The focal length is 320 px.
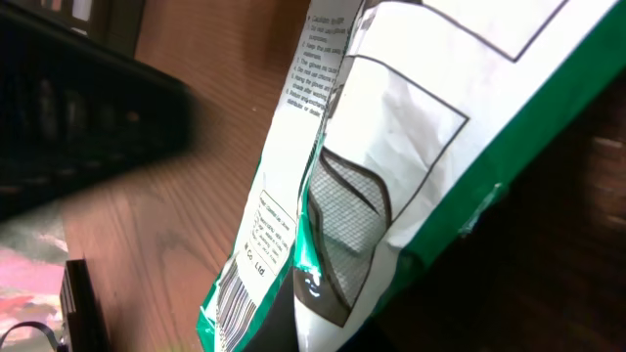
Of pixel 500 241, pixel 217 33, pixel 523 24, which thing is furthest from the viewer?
pixel 217 33

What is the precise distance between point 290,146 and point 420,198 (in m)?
0.080

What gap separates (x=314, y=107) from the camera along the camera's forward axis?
133 millimetres

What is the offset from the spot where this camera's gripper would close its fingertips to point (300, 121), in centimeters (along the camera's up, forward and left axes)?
(5.8, 4.3, 0.4)

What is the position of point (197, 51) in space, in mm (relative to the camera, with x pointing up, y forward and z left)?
(91, 232, 83)

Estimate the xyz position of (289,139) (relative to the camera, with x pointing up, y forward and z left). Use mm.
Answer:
(16, 142, 9)

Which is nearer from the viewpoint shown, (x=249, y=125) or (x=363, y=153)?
(x=363, y=153)

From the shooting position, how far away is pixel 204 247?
0.659 feet

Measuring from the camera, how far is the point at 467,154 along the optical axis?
0.065 metres

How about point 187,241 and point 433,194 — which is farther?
point 187,241

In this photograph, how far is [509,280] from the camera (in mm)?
84

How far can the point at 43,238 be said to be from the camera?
0.765m

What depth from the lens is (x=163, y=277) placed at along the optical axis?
9.60 inches

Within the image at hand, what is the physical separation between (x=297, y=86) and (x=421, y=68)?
83 millimetres

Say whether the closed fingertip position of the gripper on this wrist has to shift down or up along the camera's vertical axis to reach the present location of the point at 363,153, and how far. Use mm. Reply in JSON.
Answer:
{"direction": "up", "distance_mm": 40}

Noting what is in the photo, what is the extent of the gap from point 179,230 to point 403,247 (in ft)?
0.651

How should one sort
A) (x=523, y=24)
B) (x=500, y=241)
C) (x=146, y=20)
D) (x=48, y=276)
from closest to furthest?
1. (x=523, y=24)
2. (x=500, y=241)
3. (x=146, y=20)
4. (x=48, y=276)

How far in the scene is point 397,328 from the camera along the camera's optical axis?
105 millimetres

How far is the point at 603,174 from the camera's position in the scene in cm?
7.2

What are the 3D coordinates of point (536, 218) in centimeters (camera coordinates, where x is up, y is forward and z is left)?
(-1.1, 8.1, -5.8)

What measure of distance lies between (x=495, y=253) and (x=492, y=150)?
38mm

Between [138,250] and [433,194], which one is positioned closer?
[433,194]

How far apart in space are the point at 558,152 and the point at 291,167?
91 millimetres

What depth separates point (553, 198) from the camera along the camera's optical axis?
0.079 m

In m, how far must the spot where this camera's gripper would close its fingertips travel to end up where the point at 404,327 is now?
0.036

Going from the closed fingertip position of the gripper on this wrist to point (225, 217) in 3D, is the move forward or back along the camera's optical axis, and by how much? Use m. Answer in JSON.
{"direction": "forward", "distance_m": 0.092}

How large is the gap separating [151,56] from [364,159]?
1.018ft
